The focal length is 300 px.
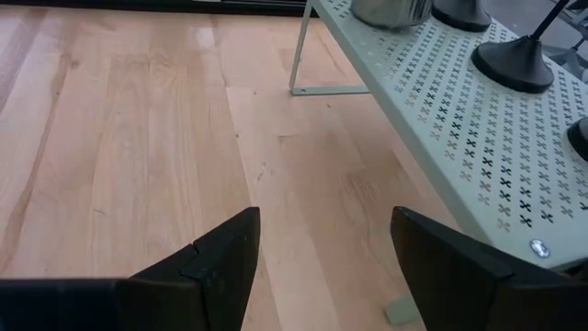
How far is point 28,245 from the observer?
233 mm

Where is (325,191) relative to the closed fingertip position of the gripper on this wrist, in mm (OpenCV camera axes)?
(22, 7, 208)

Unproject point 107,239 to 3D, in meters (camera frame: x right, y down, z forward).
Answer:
(-0.156, 0.060, 0.246)

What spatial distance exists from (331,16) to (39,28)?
1.366ft

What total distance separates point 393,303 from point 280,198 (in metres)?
0.139

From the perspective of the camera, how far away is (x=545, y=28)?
0.243 m

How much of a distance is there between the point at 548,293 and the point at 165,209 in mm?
276

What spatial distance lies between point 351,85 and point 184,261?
430 mm

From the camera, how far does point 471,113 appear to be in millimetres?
209

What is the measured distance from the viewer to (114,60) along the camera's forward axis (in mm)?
397

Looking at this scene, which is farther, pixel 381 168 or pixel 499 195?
pixel 381 168

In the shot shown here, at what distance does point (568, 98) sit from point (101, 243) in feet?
1.342

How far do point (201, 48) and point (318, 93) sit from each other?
0.633 feet

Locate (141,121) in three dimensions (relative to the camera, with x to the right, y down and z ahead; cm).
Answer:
(-17.4, -5.2, 33.6)

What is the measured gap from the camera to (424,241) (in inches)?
3.28

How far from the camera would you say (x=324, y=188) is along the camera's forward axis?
0.319 m

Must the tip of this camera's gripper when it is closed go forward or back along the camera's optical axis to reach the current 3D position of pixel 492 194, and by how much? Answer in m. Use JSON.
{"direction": "forward", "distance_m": 0.051}

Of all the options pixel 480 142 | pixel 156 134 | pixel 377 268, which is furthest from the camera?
pixel 156 134

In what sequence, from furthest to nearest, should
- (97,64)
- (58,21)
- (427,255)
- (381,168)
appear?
(58,21), (97,64), (381,168), (427,255)

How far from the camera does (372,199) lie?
320mm

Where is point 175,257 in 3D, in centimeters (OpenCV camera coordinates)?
(-2.7, 2.0, 6.7)

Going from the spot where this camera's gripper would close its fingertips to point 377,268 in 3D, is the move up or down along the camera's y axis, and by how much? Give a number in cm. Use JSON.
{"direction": "down", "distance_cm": 7.3}

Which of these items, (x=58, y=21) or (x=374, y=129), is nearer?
(x=374, y=129)

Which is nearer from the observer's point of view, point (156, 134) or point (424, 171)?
point (424, 171)

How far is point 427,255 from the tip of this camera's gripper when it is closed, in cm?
3.8

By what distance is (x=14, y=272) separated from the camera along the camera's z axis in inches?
8.62

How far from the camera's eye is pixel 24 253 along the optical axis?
22.8 centimetres
